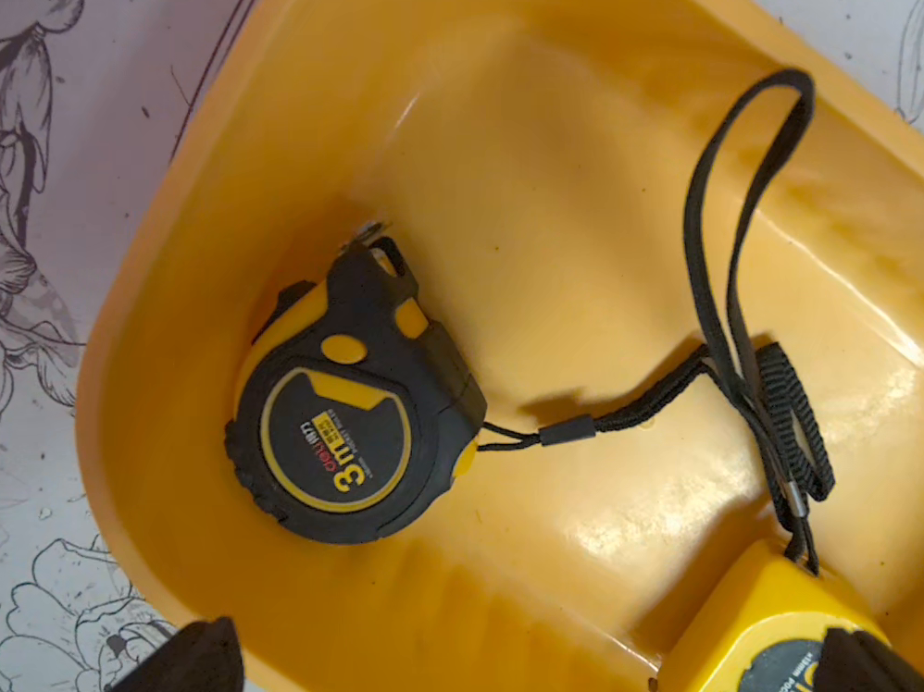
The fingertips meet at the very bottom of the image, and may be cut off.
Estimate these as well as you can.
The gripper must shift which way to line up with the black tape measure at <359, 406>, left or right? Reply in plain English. Horizontally, the black tape measure at <359, 406> is offset from the gripper to the left.
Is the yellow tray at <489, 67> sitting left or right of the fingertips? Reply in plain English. The yellow tray at <489, 67> is positioned to the gripper's left.
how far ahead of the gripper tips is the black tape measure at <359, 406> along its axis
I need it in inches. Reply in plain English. The along-axis distance from the fingertips to the black tape measure at <359, 406> works out to 2.6 inches.
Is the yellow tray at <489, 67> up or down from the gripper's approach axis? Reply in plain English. For pointing at the yellow tray at <489, 67>, the required vertical shift in the gripper frame is up.
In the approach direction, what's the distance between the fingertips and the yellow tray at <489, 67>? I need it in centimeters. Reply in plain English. Along where the gripper points, the separation between its tips and the yellow tray at <489, 67> is 12.2 centimeters.
